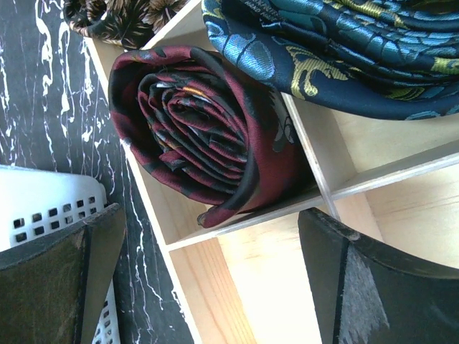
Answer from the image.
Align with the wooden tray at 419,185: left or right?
right
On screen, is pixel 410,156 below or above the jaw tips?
above
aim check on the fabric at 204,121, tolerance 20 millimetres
no
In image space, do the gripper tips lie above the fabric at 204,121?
no
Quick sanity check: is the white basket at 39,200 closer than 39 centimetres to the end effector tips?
yes
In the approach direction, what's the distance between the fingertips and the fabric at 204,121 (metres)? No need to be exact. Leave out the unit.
0.02
